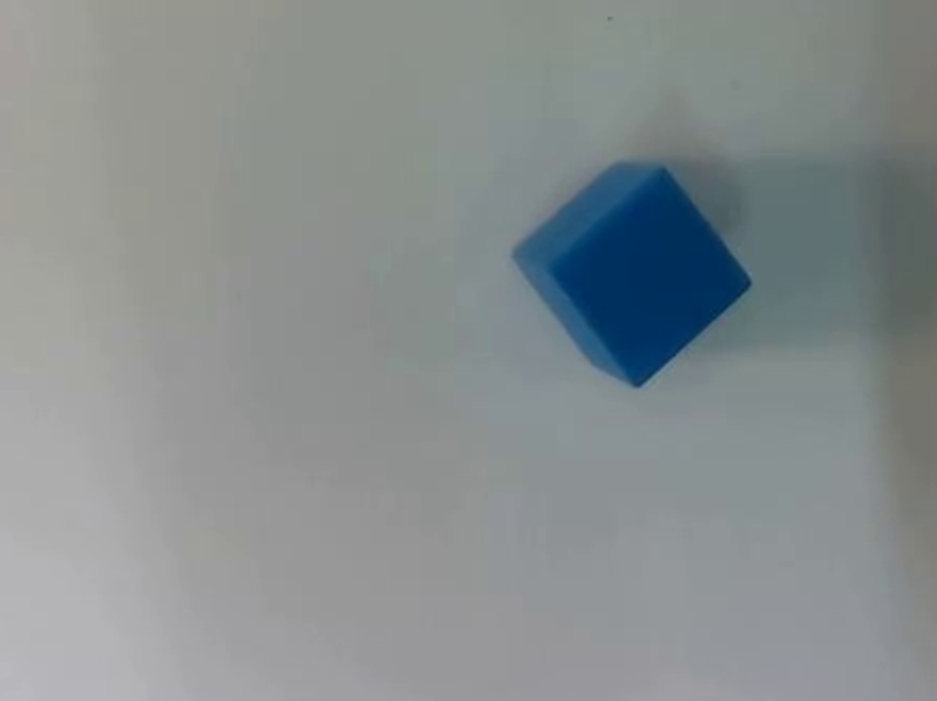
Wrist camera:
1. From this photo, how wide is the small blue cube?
approx. 0.04 m
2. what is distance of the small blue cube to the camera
approx. 0.24 m
